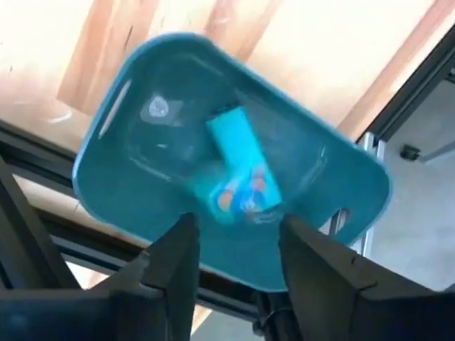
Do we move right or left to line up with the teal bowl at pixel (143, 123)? Left for the teal bowl at pixel (143, 123).
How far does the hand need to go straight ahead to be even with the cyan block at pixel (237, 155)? Something like 84 millimeters.
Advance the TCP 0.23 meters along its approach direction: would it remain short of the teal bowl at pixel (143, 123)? No
